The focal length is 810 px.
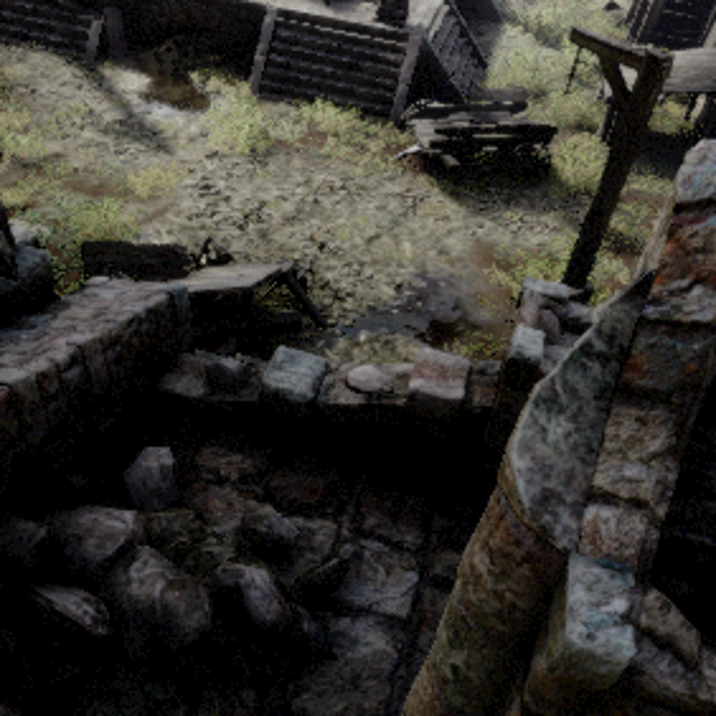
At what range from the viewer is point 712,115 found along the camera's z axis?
21.2 meters

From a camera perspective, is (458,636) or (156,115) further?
(156,115)

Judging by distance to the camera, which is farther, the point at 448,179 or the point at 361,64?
the point at 361,64

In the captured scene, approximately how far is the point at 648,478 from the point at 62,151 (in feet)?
57.8

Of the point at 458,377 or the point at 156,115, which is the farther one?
the point at 156,115

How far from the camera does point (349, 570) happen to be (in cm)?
797

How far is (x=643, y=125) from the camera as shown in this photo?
12493 mm

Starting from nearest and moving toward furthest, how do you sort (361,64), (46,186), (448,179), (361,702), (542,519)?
1. (542,519)
2. (361,702)
3. (46,186)
4. (448,179)
5. (361,64)

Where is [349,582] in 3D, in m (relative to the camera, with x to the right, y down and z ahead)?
(-0.10, 2.28, 7.86)

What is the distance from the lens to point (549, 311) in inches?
337

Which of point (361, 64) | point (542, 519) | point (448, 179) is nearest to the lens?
point (542, 519)

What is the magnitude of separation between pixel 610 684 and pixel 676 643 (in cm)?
26

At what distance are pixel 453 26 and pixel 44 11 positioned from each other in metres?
10.9

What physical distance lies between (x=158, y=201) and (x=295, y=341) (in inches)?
202

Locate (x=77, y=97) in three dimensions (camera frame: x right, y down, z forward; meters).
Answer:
(-6.70, -5.93, 20.37)

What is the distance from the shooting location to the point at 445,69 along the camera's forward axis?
22121 millimetres

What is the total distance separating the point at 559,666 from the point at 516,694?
557 mm

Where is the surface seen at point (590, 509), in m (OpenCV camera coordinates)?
(0.83, 0.56, 2.92)

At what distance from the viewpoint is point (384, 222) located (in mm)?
17598

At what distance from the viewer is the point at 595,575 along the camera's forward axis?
2.80 m

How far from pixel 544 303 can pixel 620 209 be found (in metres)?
11.8

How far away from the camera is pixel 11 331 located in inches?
350

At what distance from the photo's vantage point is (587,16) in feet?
101
